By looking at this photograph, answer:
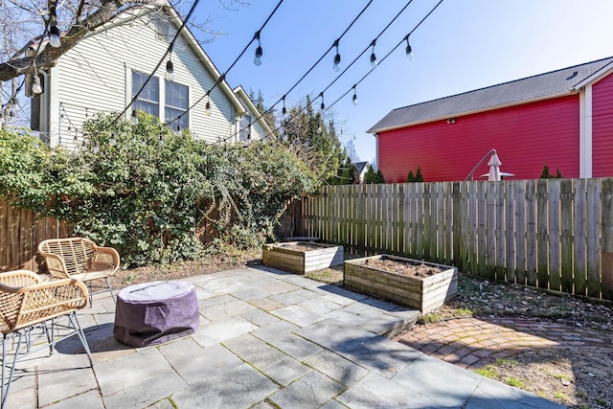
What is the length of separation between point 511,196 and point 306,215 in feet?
15.1

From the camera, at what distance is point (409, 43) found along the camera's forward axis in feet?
11.6

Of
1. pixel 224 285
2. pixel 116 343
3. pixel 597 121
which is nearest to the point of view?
pixel 116 343

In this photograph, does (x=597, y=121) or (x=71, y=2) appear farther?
(x=597, y=121)

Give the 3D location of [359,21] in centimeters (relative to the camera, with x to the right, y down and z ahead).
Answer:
(64, -221, 361)

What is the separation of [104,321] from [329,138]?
14034 mm

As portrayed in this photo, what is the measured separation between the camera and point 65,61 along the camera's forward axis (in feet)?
23.0

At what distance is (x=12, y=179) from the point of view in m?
4.18

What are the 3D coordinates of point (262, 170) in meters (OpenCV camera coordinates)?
(-1.01, -0.80, 6.93)

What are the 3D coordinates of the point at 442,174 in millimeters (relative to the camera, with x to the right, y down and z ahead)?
(5686, -1246, 12547)

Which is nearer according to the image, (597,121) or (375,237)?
(375,237)

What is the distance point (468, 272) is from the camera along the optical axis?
15.8 feet

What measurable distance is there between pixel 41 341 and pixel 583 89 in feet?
44.1

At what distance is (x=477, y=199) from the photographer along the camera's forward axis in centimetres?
477

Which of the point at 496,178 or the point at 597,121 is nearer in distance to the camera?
the point at 496,178

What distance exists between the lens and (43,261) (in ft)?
16.2

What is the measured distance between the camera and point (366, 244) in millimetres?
6402

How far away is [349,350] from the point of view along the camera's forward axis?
249 cm

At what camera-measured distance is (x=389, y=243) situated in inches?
235

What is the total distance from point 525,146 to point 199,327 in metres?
11.8

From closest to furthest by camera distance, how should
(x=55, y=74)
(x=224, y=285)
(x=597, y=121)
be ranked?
(x=224, y=285), (x=55, y=74), (x=597, y=121)

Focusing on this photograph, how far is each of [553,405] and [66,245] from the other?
5054 mm

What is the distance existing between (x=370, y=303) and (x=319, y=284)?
999mm
